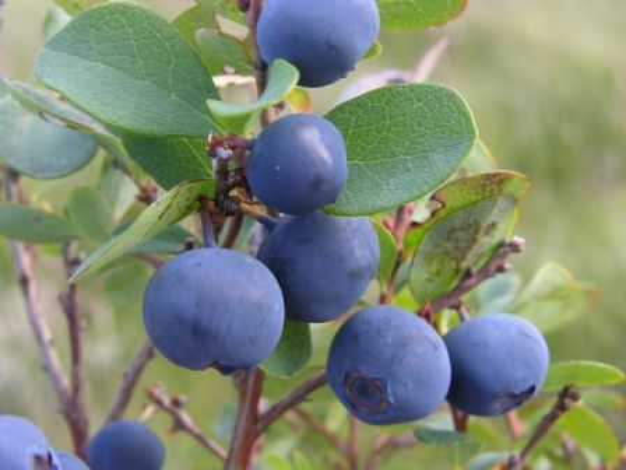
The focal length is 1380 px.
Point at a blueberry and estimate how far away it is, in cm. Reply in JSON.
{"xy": [214, 309], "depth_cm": 9.0}
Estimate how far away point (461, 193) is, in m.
0.112
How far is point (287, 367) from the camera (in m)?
0.104
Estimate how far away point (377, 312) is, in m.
0.102
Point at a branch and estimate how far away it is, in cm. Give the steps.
Pixel: (76, 353)
Endpoints: (67, 244), (81, 453)
Size in the image = sqrt((81 - 67)^2 + (453 - 244)^2) = 209 px
True size: about 2.1 cm
Depth = focal length * true size / size in the image = 1380 * 2.1 / 209 = 13.9 cm
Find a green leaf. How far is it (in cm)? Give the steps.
Pixel: (400, 144)
Endpoints: (327, 207), (460, 97)
Size in the image = sqrt((460 - 327)^2 + (207 - 97)^2) = 173 px
True size: about 1.2 cm
Depth = focal length * true size / size in the image = 1380 * 1.2 / 173 = 9.6 cm
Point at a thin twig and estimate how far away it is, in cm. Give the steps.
Pixel: (475, 277)
Endpoints: (421, 315), (523, 241)
Size in the image = sqrt((523 - 421)^2 + (315 - 241)^2) = 126 px
True size: about 1.1 cm
Depth = focal length * true size / size in the image = 1380 * 1.1 / 126 = 12.0 cm
